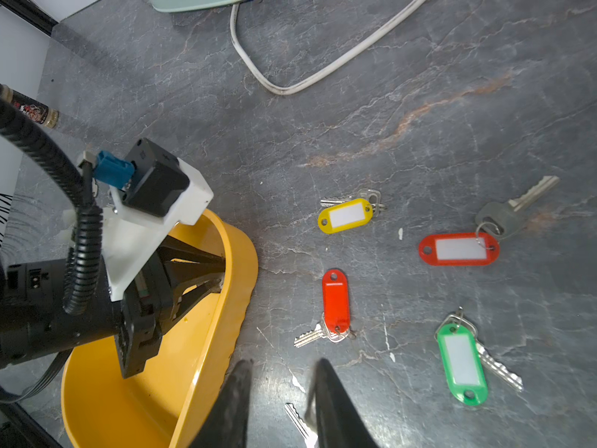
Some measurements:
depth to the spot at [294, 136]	0.260m
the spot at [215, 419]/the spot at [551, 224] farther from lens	The spot at [551, 224]
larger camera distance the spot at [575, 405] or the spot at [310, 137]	The spot at [310, 137]
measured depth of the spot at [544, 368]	0.169m
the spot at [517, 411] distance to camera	0.170m
